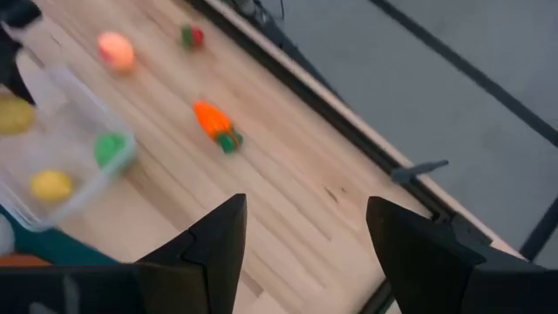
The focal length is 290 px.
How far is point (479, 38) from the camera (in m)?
1.435
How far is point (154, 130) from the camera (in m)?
0.441
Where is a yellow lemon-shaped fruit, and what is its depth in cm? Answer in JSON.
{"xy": [51, 181], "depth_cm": 38.0}
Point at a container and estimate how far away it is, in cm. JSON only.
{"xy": [55, 146], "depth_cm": 43.0}
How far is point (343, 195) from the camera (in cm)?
42.7
